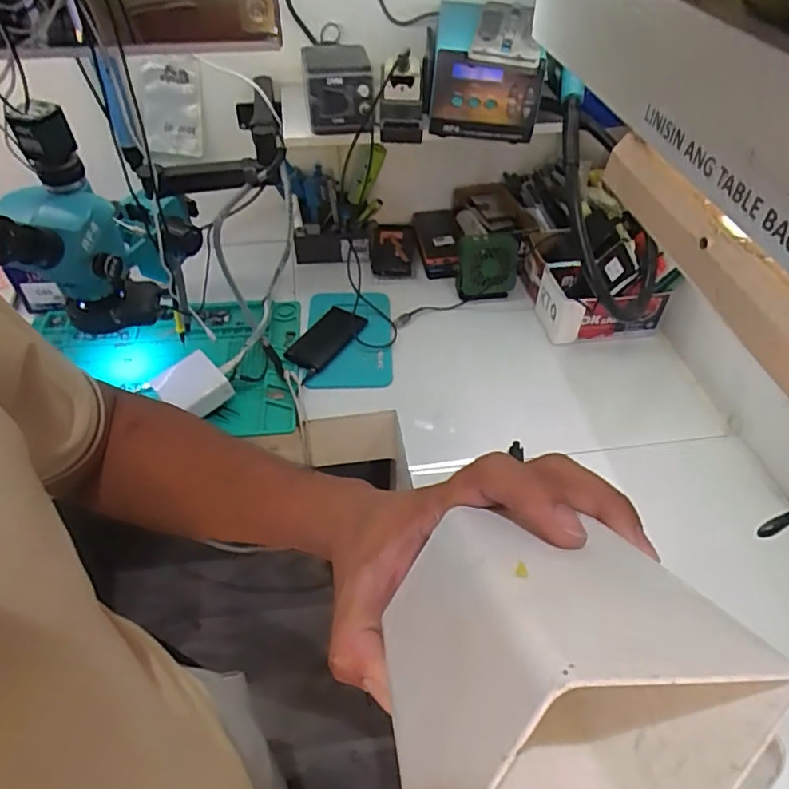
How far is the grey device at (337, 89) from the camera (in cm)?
81.1
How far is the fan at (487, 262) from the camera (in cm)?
103.0
